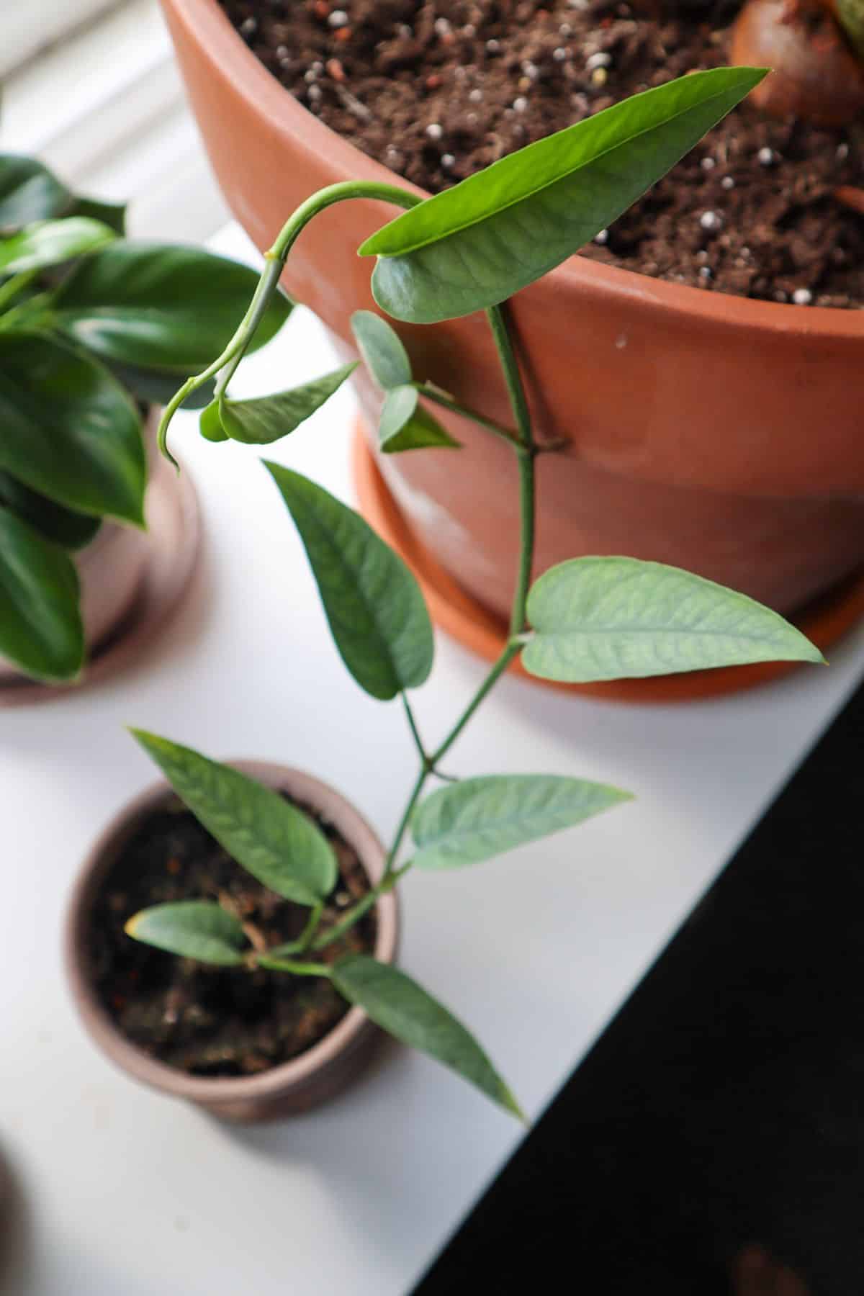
Need depth of the spot at pixel x=764, y=19 from the camera.

48.1 cm.

Is the blurred terracotta pot at x=277, y=1080 located more distant from the camera compared to the green leaf at x=543, y=200?

Yes.

distance from camera to the spot at pixel x=767, y=369?

40.7 cm.

At what distance from the camera does the spot at pixel x=663, y=106 appear?

32.9 cm.

Please report the distance between the lens and the spot at pixel x=21, y=976.

60.9 cm.

